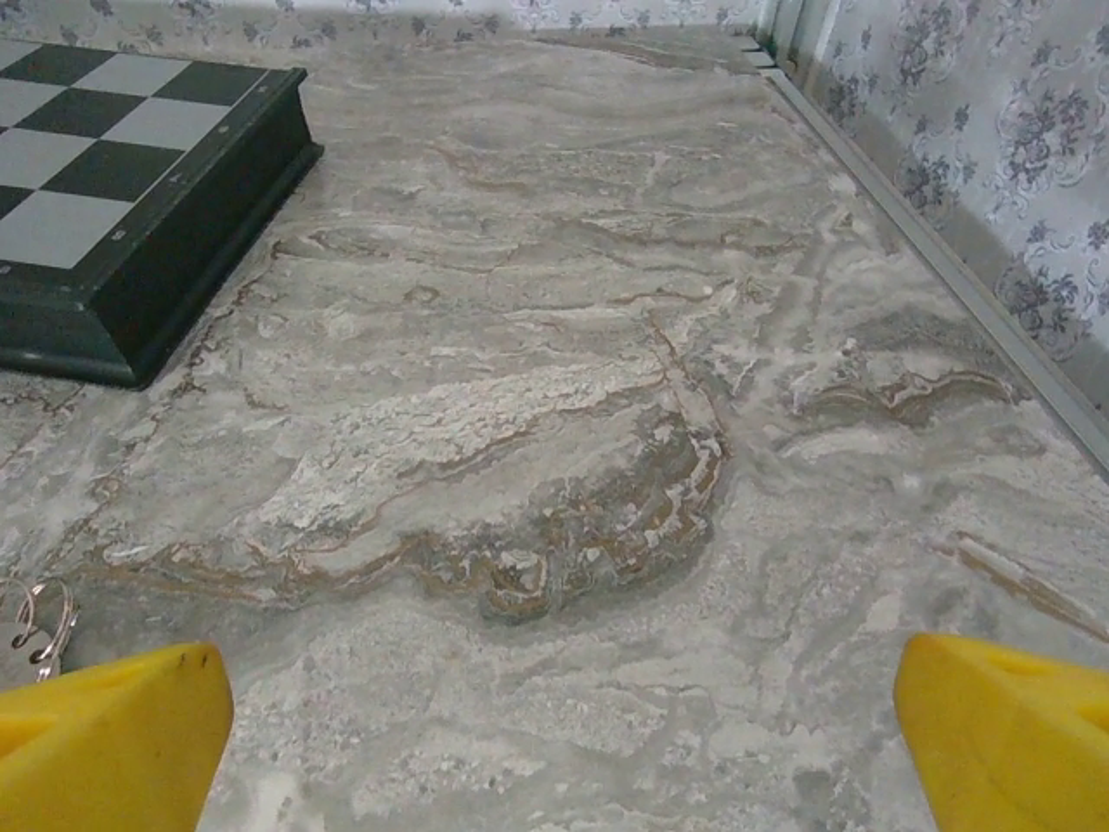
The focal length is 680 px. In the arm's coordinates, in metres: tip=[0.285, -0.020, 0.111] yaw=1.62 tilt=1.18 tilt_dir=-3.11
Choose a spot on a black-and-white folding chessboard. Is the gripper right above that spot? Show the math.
Black-and-white folding chessboard: at (122, 158)
Going straight down, the gripper lands at: (554, 826)
Offset right in the image ≈ -0.175 m
Offset up in the image ≈ 0.229 m
Image right, in the arm's axes = (cos(yaw), sin(yaw)) = (cos(1.62), sin(1.62)) = (-0.049, 0.999)
Image up, in the arm's axes = (-sin(yaw), cos(yaw)) = (-0.999, -0.049)
Move = offset right × image right + offset up × image up = -0.175 × (-0.049, 0.999) + 0.229 × (-0.999, -0.049) = (-0.220, -0.186) m
Target = tip + move = (0.285, -0.020) + (-0.220, -0.186) = (0.065, -0.206) m
Distance to move = √((-0.220)² + (-0.186)²) = 0.288 m
Lined up (within 0.02 m)? 0.288 ≥ 0.02, so no
